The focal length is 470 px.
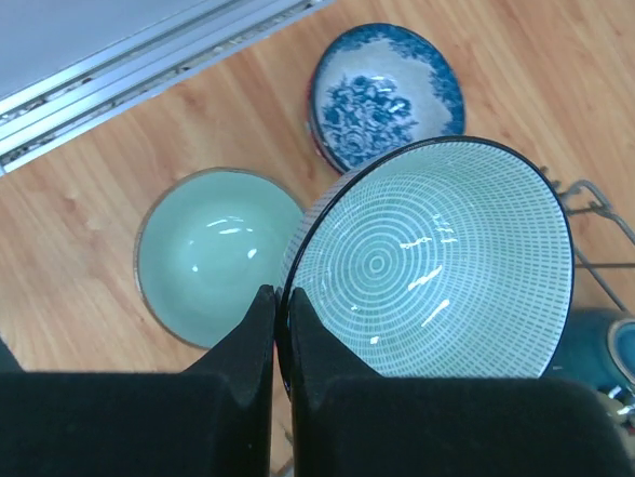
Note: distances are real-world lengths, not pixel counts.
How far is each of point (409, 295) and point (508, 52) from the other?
1.138 feet

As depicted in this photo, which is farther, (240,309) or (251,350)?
(240,309)

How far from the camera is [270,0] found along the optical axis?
395 millimetres

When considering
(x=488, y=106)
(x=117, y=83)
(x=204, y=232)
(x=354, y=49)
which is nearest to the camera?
(x=204, y=232)

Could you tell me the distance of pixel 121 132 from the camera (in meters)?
0.339

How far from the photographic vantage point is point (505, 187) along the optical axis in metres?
0.167

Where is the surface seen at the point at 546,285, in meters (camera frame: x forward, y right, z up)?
(0.176, 0.083, -0.017)

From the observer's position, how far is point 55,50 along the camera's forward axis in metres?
0.327

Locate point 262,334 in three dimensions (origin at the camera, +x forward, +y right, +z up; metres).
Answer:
(0.100, -0.012, -0.021)

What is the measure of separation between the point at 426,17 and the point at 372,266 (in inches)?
12.61

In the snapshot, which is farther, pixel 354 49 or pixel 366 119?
pixel 366 119

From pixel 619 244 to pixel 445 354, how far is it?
370 millimetres

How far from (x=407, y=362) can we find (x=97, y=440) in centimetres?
16.4

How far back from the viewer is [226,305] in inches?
12.25

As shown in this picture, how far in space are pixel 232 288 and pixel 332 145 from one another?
5.07 inches

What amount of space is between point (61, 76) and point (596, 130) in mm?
484

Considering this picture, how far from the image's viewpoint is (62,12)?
295mm

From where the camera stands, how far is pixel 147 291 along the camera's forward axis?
0.278 metres

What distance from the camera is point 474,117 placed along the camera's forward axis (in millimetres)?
426

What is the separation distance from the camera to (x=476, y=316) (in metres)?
0.187

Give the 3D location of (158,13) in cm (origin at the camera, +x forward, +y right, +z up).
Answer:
(35.8, -12.6, 17.8)

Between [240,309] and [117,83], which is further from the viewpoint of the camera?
[117,83]

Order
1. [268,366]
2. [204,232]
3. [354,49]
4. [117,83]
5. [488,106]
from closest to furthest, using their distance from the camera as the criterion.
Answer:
[268,366] → [204,232] → [354,49] → [117,83] → [488,106]
